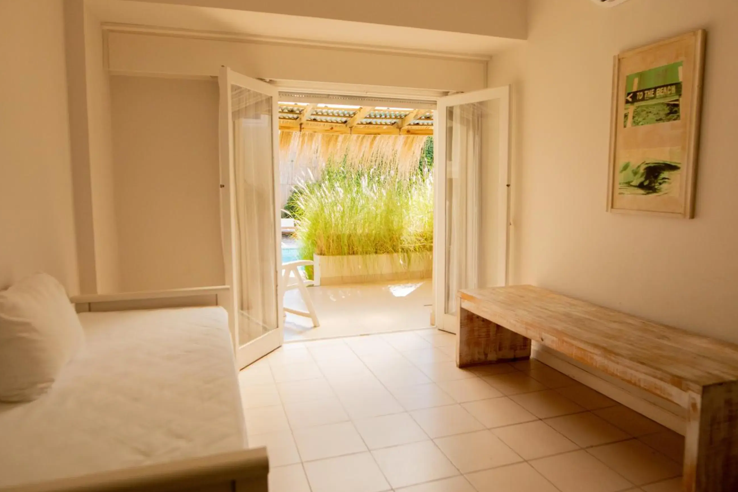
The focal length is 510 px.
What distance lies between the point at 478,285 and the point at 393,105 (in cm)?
170

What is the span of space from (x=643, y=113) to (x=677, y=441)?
1671 mm

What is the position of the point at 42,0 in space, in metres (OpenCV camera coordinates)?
(-1.65, -1.23, 2.56)

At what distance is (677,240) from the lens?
255 centimetres

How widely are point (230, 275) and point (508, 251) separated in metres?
2.09

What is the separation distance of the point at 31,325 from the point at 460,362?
2.58m

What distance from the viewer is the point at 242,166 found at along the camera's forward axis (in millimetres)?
3684

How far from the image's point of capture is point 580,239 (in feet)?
10.6

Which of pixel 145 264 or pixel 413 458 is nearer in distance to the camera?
pixel 413 458

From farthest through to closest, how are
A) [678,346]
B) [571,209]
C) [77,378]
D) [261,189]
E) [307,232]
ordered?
[307,232] → [261,189] → [571,209] → [678,346] → [77,378]

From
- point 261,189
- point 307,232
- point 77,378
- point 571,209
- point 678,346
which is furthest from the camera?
point 307,232

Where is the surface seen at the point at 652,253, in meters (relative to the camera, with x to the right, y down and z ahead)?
(1.51, 0.04, 2.71)

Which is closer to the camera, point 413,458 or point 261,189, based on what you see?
point 413,458

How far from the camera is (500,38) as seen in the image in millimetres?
3670

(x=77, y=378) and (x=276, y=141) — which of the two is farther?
(x=276, y=141)

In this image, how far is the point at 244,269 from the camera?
3727mm

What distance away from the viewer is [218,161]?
12.7 ft

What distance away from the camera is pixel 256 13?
315 centimetres

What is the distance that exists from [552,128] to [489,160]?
0.76 metres

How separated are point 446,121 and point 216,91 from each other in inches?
73.0

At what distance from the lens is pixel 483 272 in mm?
4289

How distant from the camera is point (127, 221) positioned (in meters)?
3.70

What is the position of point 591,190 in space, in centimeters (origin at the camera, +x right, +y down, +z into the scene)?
(136, -34, 312)
